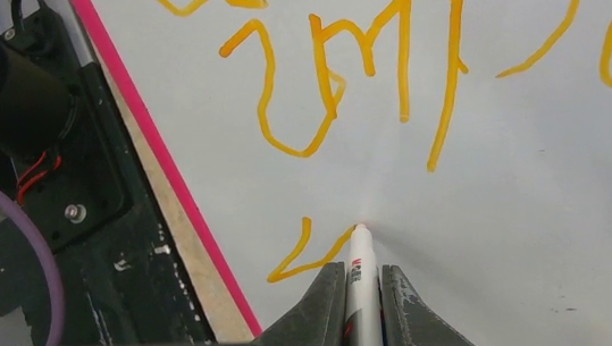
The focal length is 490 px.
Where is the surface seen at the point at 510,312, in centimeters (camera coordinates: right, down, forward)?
(8.9, 6.1, 20.2)

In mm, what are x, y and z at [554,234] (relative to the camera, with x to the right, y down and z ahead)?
(93, 23, 174)

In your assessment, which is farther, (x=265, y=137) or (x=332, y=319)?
(x=265, y=137)

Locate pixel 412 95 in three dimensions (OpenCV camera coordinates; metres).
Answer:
(0.035, -0.025, 0.156)

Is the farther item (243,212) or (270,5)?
(243,212)

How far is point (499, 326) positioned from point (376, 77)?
12.9 cm

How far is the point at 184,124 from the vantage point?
182 millimetres

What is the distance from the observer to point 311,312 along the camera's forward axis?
3.98 inches

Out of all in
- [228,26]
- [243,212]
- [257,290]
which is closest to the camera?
[228,26]

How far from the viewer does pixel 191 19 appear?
158 mm

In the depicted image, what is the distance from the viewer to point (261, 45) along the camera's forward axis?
6.26 inches

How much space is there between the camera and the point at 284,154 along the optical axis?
182mm

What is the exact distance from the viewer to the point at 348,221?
19.4cm

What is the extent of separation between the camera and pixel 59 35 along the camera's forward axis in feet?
1.36

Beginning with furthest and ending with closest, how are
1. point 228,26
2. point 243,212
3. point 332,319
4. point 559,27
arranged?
point 243,212
point 228,26
point 559,27
point 332,319

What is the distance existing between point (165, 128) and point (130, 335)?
7.51 inches

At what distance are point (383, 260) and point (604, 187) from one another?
89 mm

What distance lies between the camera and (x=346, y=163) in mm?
178

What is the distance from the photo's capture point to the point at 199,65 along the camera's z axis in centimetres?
16.7

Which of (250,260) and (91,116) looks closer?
(250,260)

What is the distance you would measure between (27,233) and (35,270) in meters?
0.07

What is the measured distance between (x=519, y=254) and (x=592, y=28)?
0.297 feet
